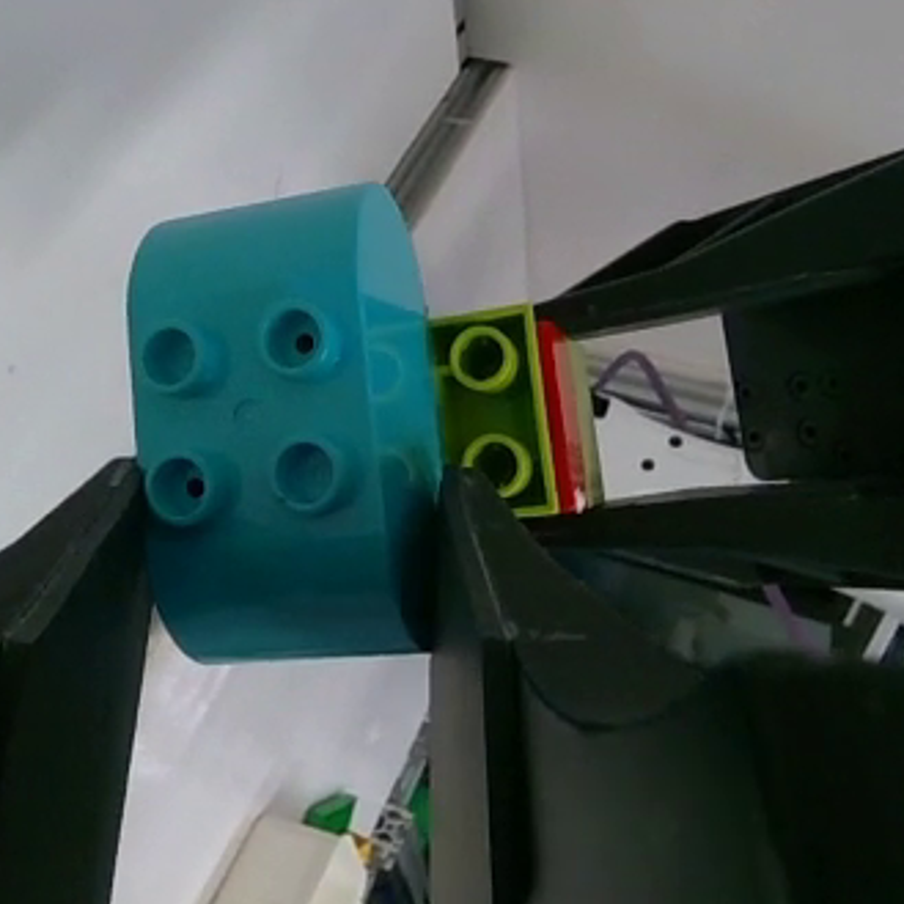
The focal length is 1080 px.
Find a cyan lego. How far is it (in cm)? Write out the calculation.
Location: (278, 331)
Endpoints: (264, 204), (310, 655)
Span in pixels = √((310 - 264)² + (655 - 204)²) = 453 px
True span ≈ 5.9 cm
Depth = focal length · true span / span in pixels = 1080 · 5.9 / 453 = 14.1 cm
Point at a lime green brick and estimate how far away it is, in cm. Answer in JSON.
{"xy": [487, 353], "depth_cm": 18.1}
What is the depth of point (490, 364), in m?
0.181
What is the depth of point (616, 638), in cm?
8.7
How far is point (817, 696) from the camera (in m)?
0.034
